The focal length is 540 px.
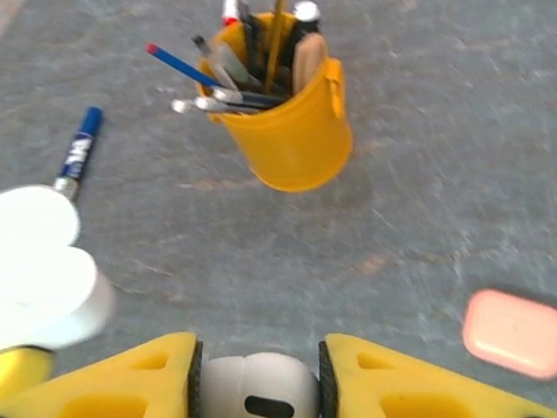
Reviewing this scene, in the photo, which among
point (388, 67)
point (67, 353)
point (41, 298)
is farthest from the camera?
point (388, 67)

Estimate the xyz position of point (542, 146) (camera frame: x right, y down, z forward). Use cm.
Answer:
(20.1, -4.8, 40.7)

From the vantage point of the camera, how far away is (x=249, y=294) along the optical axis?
1.389 ft

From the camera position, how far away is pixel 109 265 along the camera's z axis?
18.48 inches

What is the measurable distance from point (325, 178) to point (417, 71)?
0.426 ft

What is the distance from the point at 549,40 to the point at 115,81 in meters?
0.426

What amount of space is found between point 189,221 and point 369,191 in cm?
15.7

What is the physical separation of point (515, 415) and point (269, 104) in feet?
0.991

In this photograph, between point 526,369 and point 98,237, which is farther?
point 98,237

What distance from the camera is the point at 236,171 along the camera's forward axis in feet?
1.554

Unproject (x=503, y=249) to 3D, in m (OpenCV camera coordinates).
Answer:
(0.158, 0.028, 0.384)

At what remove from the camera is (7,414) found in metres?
0.066

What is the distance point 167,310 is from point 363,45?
0.973 feet

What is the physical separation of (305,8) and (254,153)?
11.7cm

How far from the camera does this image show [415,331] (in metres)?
0.379

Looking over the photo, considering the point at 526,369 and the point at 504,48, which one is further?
the point at 504,48

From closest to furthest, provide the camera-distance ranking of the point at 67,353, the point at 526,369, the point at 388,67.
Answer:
1. the point at 526,369
2. the point at 67,353
3. the point at 388,67

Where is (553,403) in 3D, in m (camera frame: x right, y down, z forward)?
(0.167, 0.118, 0.340)

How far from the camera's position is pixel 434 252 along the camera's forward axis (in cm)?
39.7

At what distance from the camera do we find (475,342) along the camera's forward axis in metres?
0.350

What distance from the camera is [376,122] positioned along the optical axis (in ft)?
1.496

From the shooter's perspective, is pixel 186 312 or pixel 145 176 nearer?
pixel 186 312

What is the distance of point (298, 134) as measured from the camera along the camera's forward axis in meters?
0.378
